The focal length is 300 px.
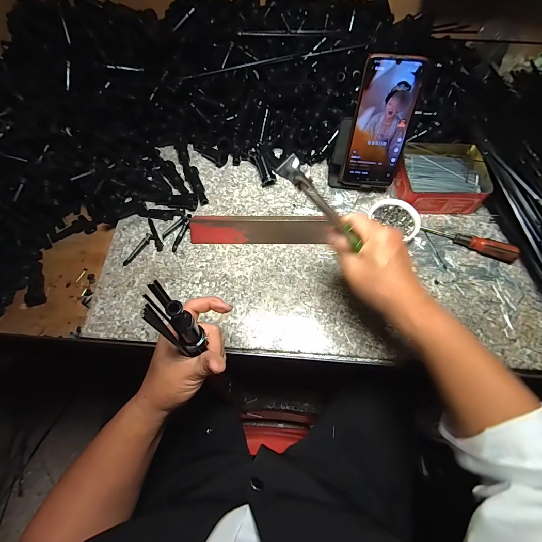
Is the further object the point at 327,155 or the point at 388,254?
the point at 327,155

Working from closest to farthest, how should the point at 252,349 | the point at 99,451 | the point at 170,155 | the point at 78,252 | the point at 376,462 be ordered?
the point at 99,451 < the point at 252,349 < the point at 376,462 < the point at 78,252 < the point at 170,155

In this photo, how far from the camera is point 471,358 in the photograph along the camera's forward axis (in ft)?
0.902

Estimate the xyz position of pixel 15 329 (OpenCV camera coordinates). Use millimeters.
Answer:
(-371, 85, 439)

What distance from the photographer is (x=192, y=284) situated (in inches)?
16.92

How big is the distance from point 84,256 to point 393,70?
1.697 ft

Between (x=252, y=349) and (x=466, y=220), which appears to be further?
(x=466, y=220)

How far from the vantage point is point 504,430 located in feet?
0.845

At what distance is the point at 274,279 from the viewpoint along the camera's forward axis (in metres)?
0.431

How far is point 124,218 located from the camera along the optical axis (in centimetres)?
48.0

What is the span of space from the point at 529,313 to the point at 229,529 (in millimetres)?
442

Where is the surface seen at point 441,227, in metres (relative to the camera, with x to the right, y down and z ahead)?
(0.262, -0.066, 0.464)

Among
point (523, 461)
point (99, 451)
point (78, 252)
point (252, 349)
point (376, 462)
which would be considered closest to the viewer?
point (523, 461)

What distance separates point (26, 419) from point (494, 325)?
1.477 m

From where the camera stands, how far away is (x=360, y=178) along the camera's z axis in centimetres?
47.0

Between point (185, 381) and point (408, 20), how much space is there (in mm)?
676

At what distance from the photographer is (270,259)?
44.5 cm

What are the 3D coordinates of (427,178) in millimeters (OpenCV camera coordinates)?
(242, -144, 468)

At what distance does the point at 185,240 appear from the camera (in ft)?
1.508

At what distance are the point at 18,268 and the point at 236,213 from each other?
1.111 feet

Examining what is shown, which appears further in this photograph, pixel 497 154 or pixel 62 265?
pixel 62 265

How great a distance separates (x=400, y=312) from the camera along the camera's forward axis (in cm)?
28.7

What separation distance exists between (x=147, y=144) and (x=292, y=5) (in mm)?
351
